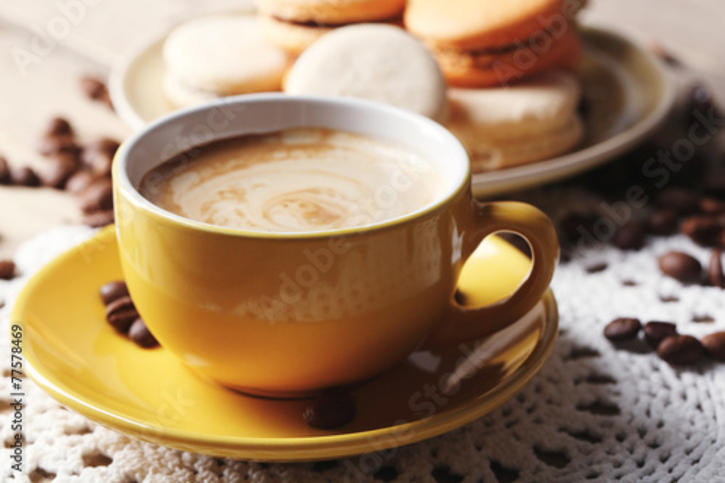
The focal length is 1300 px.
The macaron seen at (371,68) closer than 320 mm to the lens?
no
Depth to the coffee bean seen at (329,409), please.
310 mm
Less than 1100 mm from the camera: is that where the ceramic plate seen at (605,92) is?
yes
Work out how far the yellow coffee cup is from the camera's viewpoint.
298 mm
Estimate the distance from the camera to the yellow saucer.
314 mm
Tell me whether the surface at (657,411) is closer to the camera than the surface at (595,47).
yes
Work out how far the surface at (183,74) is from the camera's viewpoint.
473 mm
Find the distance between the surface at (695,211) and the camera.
438 mm
